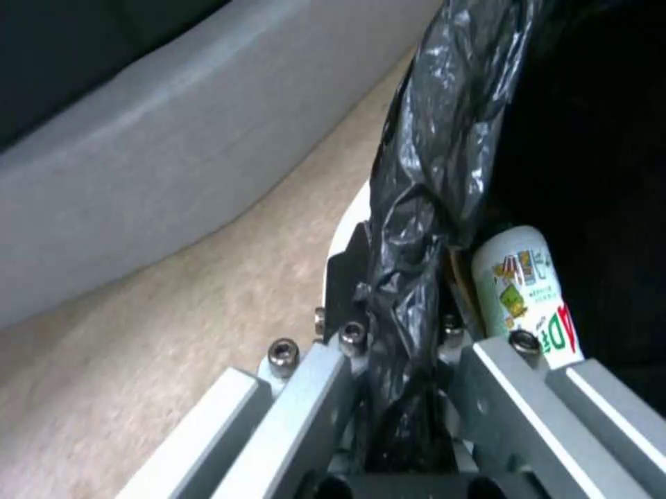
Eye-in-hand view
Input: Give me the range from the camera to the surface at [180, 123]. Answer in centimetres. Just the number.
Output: 34.1
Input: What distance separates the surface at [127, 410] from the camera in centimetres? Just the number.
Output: 39.3
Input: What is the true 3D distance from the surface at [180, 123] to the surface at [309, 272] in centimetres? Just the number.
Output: 20.3
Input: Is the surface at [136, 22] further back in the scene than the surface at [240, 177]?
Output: no
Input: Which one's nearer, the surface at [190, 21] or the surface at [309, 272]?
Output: surface at [190, 21]
